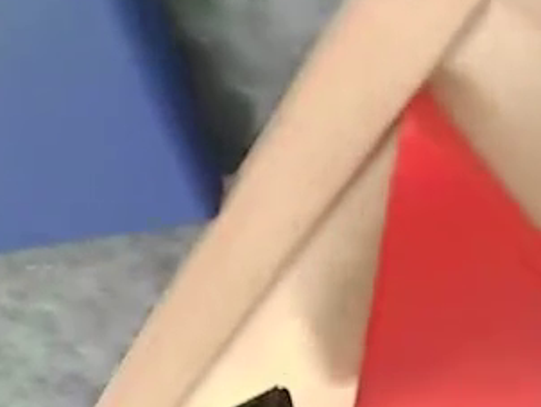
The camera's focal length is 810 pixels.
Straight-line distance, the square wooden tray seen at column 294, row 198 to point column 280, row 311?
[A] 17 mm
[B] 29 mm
B
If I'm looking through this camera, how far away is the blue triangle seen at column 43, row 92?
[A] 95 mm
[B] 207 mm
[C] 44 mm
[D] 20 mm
A
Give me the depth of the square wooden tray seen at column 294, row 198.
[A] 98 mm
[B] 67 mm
A
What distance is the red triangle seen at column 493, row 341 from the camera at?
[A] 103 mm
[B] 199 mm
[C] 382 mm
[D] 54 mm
A
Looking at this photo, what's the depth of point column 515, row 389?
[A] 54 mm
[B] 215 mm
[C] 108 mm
C
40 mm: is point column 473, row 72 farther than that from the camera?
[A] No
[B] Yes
B
